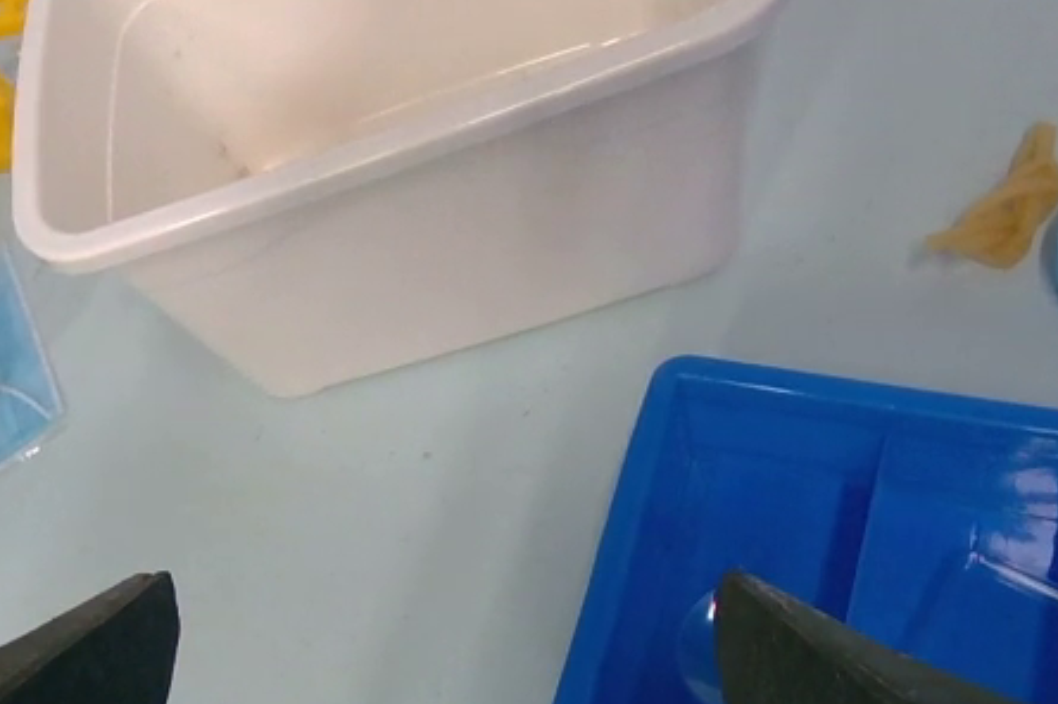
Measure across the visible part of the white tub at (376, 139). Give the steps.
Physical size ≈ 31.5 cm
Edges: (15, 151), (740, 151)
Apparent size = 740 - 15 = 725 px
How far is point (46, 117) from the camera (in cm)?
41.9
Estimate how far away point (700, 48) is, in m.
0.320
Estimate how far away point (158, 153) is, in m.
0.505
